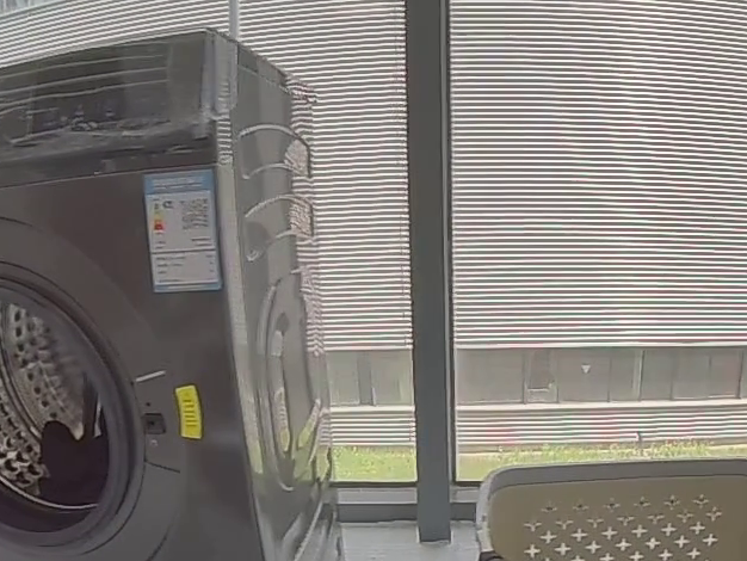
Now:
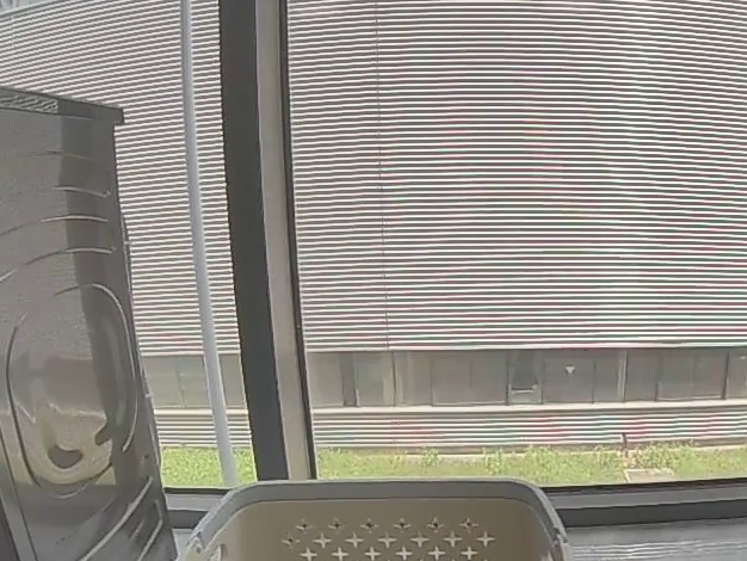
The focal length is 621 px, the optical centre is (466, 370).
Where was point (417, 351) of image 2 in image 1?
[569, 343]
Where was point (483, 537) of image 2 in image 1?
[713, 513]
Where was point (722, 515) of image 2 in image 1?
out of view
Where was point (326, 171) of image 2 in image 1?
[491, 164]
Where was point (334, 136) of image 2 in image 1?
[500, 131]
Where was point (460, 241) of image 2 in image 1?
[616, 237]
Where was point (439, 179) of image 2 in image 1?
[600, 177]
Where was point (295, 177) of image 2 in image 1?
[459, 169]
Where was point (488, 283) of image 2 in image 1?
[640, 278]
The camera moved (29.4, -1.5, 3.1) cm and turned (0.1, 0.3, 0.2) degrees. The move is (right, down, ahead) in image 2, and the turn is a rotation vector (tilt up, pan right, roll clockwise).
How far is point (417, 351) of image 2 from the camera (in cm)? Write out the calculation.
In image 1: (569, 343)
Lens distortion: small
Without the rotation = (569, 343) rotated by (-0.1, -0.3, -0.2) degrees = (566, 344)
Disparity in x = 566 − 417 = 149 px
Pixels from centre = 566 − 466 = 100 px
Depth = (focal length × move right − pixels from centre × move ahead) / disparity = (621 × 29.4 − 100 × 3.1) / 149 = (18257.4 − 310) / 149 = 17947.4 / 149 = 120.5 cm
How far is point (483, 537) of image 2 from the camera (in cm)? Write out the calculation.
In image 1: (713, 513)
Lens distortion: too large to triangulate
Depth by eye ≈ 73.9 cm
